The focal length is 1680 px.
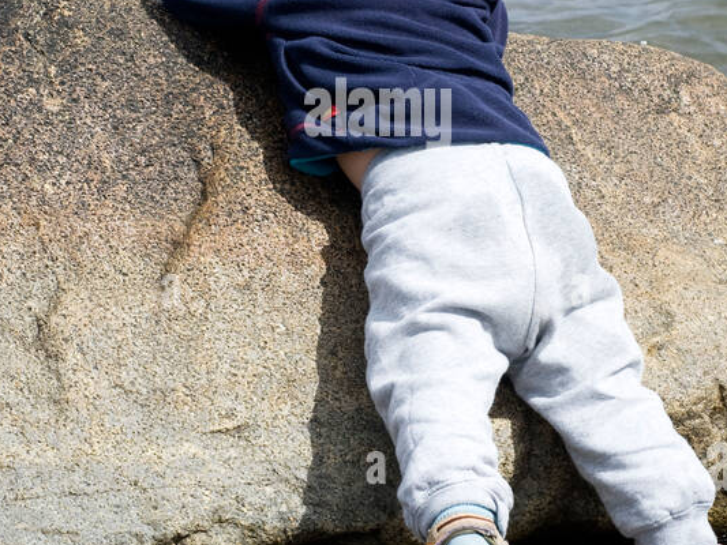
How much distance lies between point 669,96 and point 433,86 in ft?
3.04

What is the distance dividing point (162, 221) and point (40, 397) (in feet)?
1.54

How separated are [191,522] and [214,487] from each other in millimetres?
85

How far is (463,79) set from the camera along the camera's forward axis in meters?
3.66

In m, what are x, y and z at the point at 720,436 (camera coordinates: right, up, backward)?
(0.81, -0.37, -3.81)

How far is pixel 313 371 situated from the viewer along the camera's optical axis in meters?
3.56

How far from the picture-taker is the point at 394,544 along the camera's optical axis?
3.62 m

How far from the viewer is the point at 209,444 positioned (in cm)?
349

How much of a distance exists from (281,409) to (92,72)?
0.91 metres

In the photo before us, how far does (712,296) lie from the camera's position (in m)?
3.88

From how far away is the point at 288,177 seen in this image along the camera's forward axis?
3.74 meters

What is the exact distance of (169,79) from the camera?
12.6 ft

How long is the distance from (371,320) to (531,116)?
88 cm

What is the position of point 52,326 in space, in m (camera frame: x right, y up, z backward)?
(-0.64, -0.11, -3.49)

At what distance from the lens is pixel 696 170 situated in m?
4.16

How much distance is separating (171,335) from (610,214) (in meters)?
1.12

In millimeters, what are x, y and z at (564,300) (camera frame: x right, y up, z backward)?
(416, -57, -3488)

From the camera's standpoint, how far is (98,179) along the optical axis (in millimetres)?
3661
